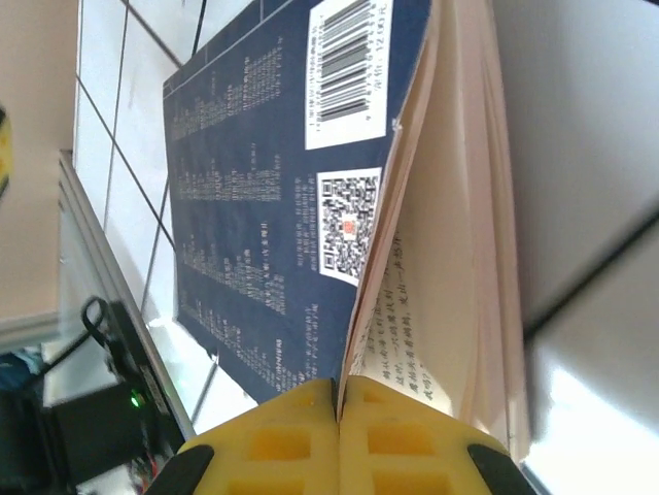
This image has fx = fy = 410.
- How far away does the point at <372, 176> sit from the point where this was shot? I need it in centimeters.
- 8.6 centimeters
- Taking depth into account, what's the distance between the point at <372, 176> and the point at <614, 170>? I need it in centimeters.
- 5.1 centimeters
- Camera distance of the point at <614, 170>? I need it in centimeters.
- 8.5 centimeters
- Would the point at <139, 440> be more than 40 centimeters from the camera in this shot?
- No
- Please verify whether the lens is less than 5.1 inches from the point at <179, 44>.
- No
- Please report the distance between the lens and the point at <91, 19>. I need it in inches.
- 12.6 inches
